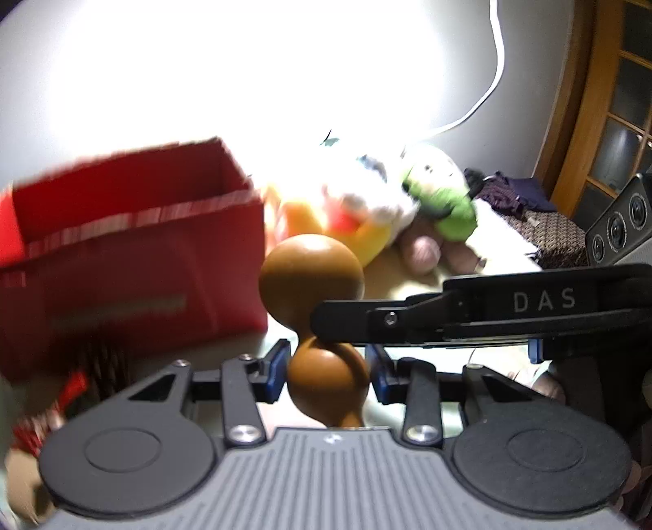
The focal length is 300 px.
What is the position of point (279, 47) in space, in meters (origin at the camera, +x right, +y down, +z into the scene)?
(-0.130, -0.517, 0.554)

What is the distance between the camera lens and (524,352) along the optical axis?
260 millimetres

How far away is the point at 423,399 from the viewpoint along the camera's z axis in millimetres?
76

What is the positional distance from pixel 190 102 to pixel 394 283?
1.974ft

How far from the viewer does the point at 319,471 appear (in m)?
0.050

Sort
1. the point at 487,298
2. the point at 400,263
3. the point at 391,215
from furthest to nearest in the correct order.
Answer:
the point at 400,263 → the point at 391,215 → the point at 487,298

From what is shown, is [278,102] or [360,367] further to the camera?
[278,102]

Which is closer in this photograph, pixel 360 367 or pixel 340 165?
pixel 360 367

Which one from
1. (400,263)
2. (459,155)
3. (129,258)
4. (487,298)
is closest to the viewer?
(487,298)

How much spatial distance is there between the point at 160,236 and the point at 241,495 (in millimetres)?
164

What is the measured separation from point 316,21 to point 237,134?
1.129ft

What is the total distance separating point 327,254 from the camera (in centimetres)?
13.6

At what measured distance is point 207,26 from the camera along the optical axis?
0.454 m

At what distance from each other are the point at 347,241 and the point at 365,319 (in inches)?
7.74

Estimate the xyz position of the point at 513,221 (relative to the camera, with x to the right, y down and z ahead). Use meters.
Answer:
(0.571, -0.158, 0.846)

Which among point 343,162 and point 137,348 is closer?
point 137,348

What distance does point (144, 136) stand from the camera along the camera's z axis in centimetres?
54.9

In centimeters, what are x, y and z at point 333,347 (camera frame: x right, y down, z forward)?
(-0.1, 3.3, 12.6)

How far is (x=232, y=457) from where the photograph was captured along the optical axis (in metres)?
0.052

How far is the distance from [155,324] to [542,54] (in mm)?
1473

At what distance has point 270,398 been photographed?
10.0 cm

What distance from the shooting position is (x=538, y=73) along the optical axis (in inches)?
32.87

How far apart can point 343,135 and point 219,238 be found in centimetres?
67.9
